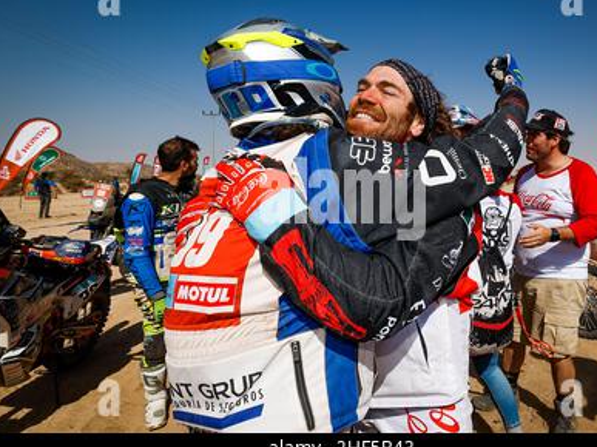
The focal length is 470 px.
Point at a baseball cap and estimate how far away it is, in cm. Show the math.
Location: (549, 122)
Endpoints: (531, 119), (573, 133)
Span in the image = √((573 - 531)² + (133 - 119)²) = 44 px
Real span ≈ 21.1 cm
Distance = focal length × real span / span in the image = 470 × 21.1 / 44 = 225.4 cm
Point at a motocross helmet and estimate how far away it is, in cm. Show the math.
Location: (273, 76)
Endpoints: (202, 62), (341, 87)
Span in the image = √((341 - 202)² + (87 - 62)²) = 141 px
Real span ≈ 35.9 cm
Distance = focal length × real span / span in the image = 470 × 35.9 / 141 = 119.7 cm
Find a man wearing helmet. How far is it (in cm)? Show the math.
Location: (372, 267)
Endpoints: (242, 430), (338, 45)
Span in the image = √((338 - 242)² + (430 - 45)²) = 397 px
Real span ≈ 86.3 cm
Distance = focal length × real span / span in the image = 470 × 86.3 / 397 = 102.2 cm
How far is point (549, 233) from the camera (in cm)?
214.2
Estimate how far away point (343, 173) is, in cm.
101.6
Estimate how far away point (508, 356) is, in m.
2.406
